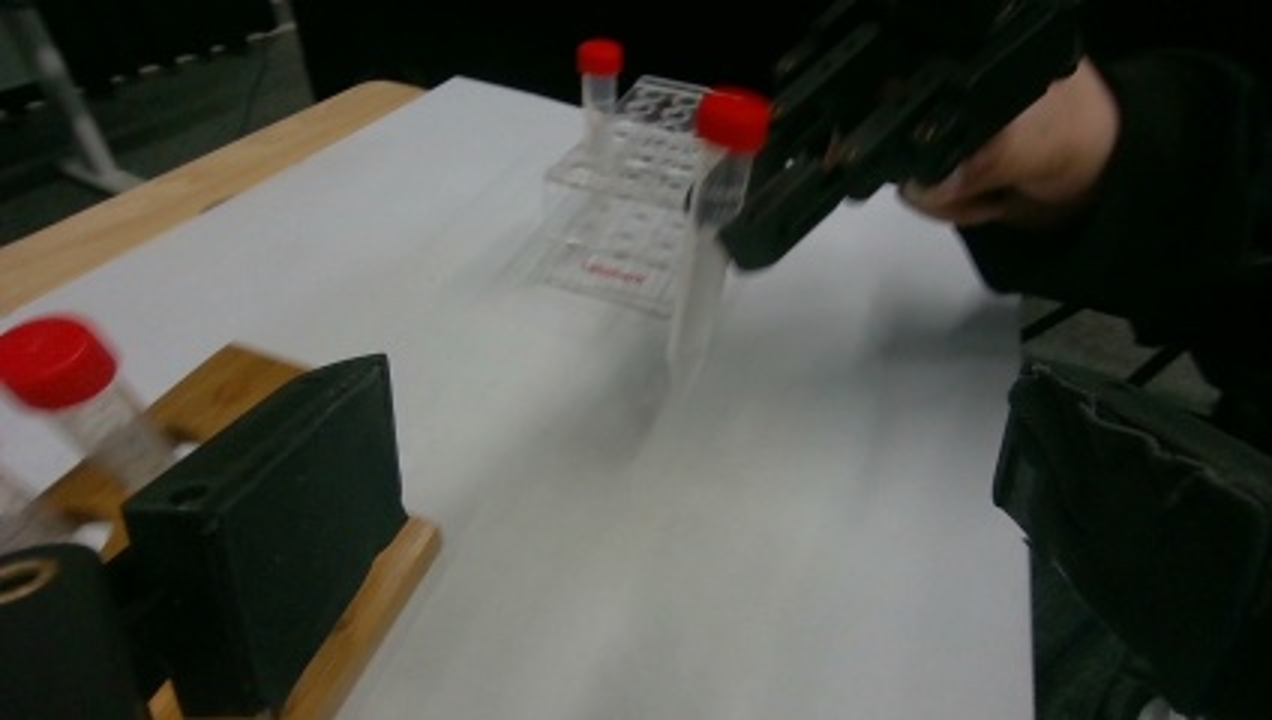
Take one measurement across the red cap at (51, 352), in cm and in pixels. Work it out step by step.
Actual size ≈ 2.1 cm
Endpoints: (40, 318), (69, 403)
Size in pixels = √((69 - 40)² + (403 - 318)²) = 90 px
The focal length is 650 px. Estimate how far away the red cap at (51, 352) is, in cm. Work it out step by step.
Distance from the camera = focal length · actual size / size in pixels = 650 · 2.1 / 90 = 15.2 cm
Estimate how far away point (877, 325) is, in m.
0.385
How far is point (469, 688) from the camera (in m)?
0.221
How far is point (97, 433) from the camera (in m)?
0.154
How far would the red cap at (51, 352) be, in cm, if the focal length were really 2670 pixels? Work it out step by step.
Distance from the camera = focal length · actual size / size in pixels = 2670 · 2.1 / 90 = 62.3 cm
